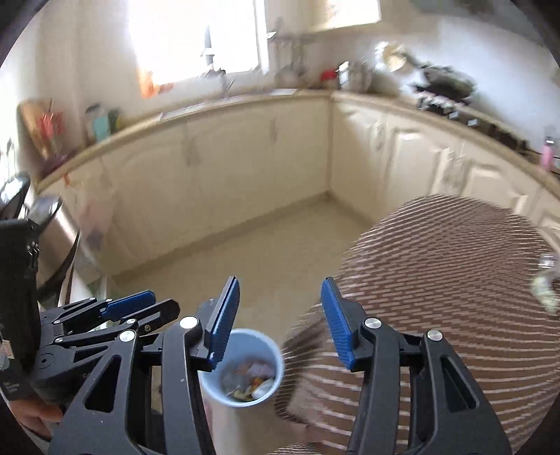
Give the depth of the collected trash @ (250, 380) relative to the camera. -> 62.8 centimetres
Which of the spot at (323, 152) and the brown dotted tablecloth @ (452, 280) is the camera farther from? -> the spot at (323, 152)
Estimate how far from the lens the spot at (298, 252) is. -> 121.2 centimetres
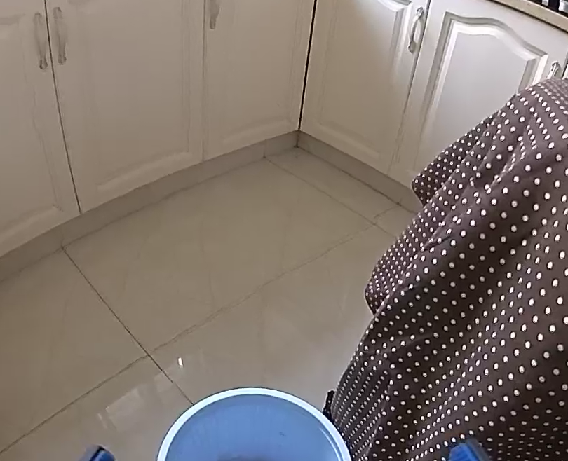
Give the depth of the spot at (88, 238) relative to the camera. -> 117.1 centimetres
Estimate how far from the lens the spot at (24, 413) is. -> 73.1 centimetres
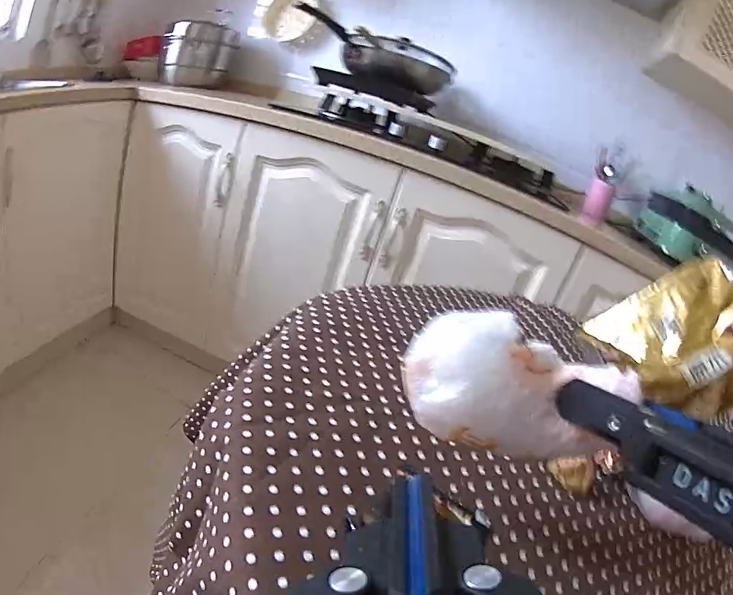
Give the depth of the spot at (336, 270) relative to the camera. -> 106.7 centimetres
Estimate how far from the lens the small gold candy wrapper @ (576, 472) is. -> 23.7 centimetres
